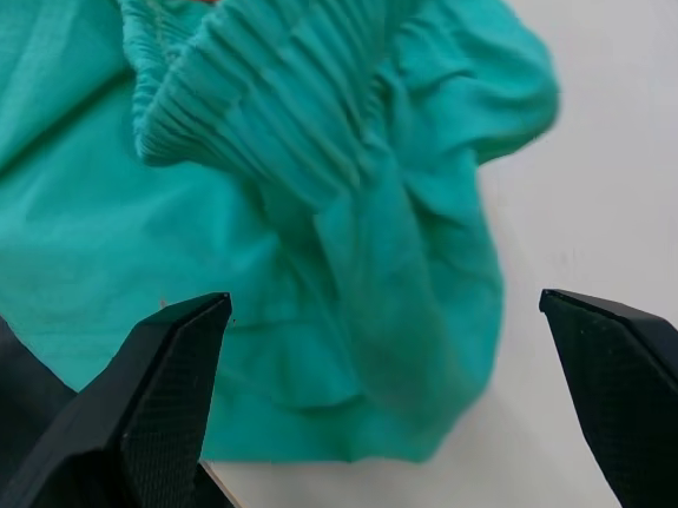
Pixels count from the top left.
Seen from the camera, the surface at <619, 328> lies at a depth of 3.0 in.
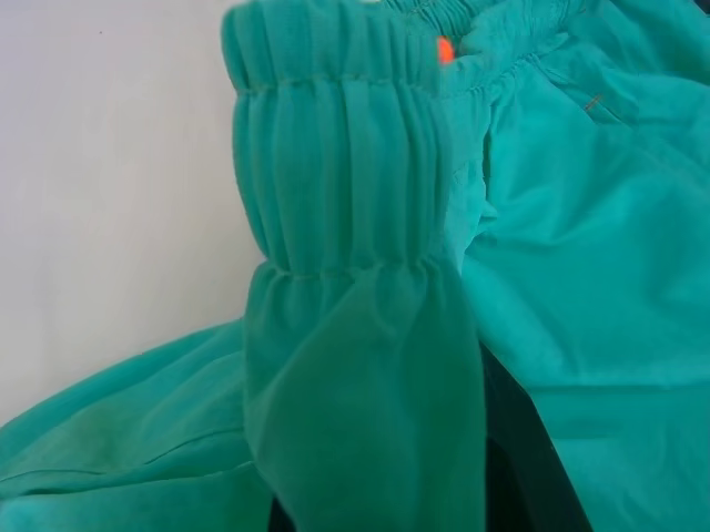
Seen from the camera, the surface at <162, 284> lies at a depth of 8.2 in.
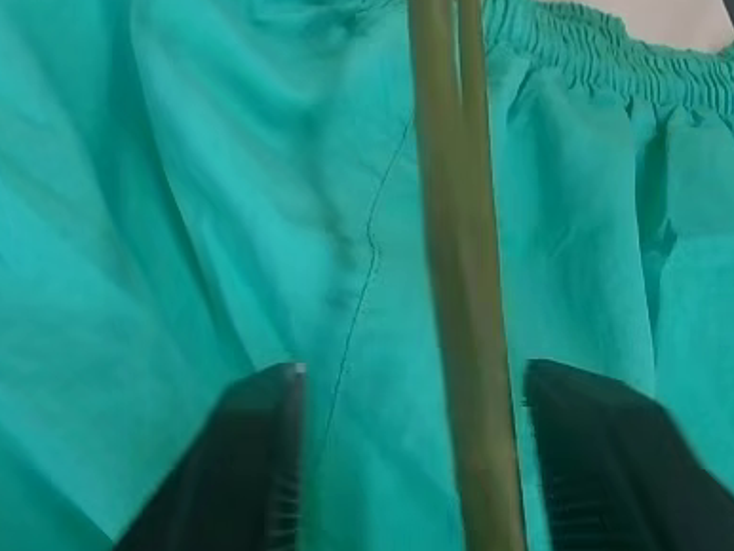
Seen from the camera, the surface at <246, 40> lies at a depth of 6.8 in.
